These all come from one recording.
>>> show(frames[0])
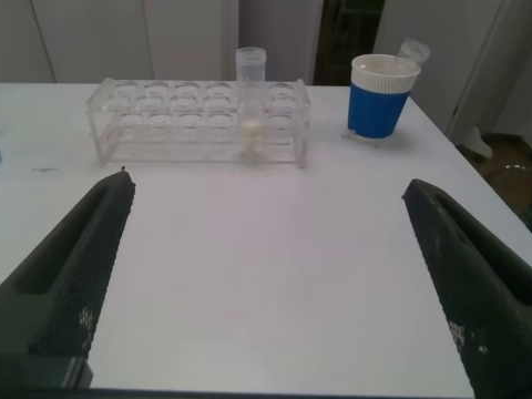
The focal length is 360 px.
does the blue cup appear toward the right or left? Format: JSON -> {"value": "right"}
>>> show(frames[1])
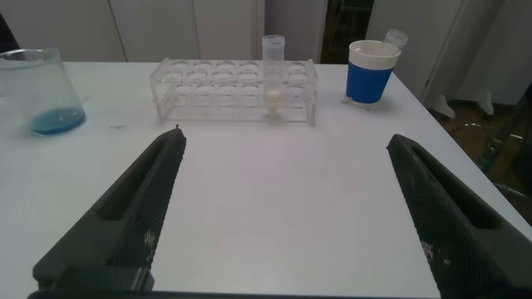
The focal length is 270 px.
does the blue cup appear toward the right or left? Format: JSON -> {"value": "right"}
